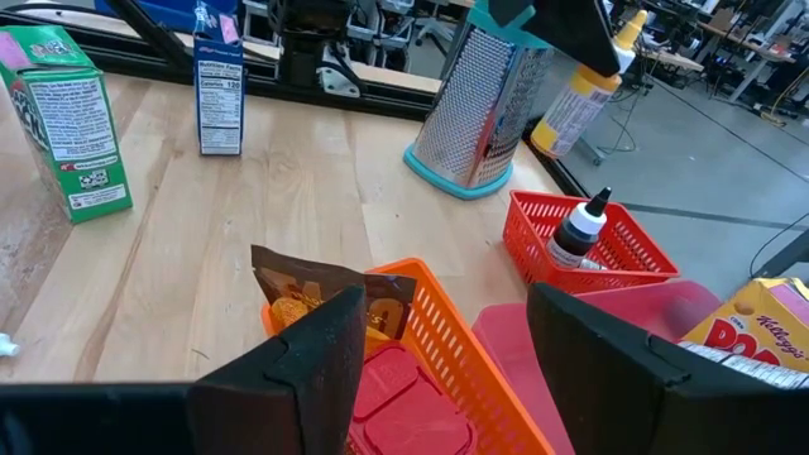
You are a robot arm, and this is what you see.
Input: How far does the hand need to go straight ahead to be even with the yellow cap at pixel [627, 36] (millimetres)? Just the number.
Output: 229
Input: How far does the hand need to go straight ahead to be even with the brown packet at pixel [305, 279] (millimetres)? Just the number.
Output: 77
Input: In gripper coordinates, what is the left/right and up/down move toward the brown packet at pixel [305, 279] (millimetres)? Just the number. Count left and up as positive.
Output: 59, -35
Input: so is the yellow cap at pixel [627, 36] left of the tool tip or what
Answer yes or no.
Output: No.
